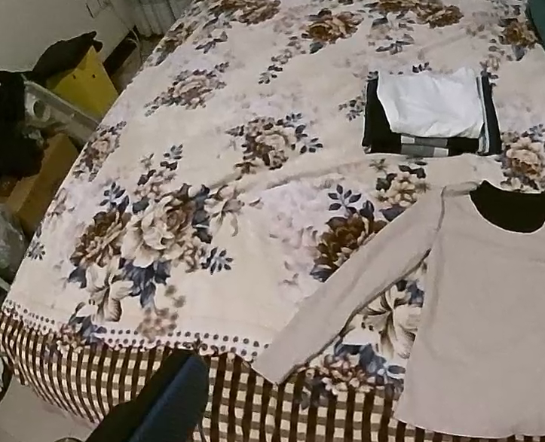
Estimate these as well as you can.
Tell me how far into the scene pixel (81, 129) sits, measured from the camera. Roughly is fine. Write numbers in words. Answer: one thousand seven hundred sixty-five millimetres
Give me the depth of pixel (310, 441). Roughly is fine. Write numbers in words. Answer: six hundred thirty-two millimetres
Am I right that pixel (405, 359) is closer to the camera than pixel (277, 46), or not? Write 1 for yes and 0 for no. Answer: 1
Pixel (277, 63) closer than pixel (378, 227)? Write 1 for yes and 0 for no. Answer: 0
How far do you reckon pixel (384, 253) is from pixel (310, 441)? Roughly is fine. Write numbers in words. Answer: three hundred thirty-four millimetres
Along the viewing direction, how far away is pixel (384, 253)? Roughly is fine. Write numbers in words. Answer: seven hundred sixty-two millimetres
